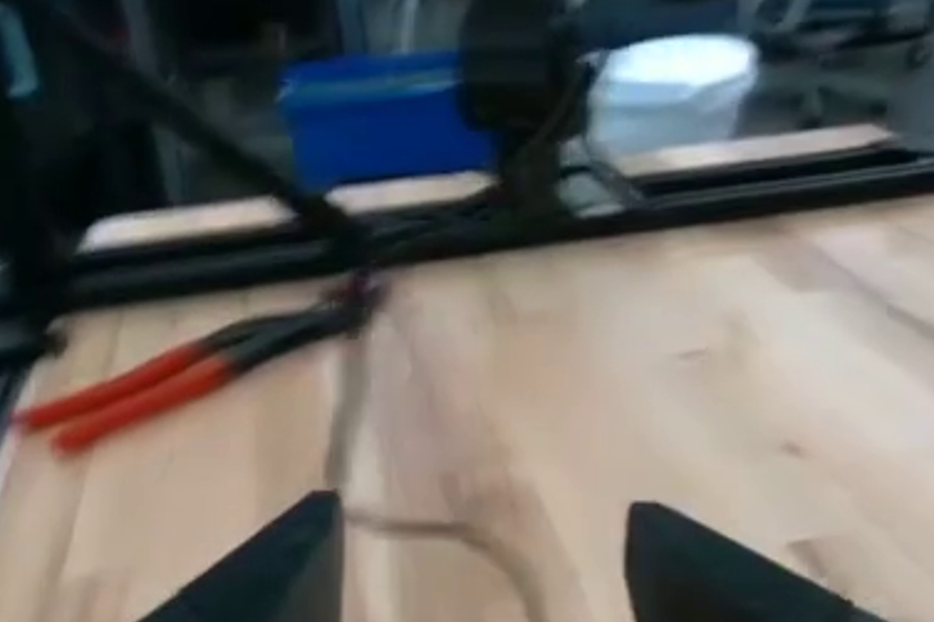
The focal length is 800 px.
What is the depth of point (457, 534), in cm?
35.7
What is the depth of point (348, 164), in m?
1.934
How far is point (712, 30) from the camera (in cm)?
255.7
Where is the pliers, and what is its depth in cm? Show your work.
Pixel: (204, 363)
Endpoints: (61, 426), (382, 293)
Span in pixels = √((382 - 61)² + (426 - 293)²) = 347 px
Physical span ≈ 21.7 cm
Distance = focal length × physical span / span in pixels = 800 × 21.7 / 347 = 50.0 cm
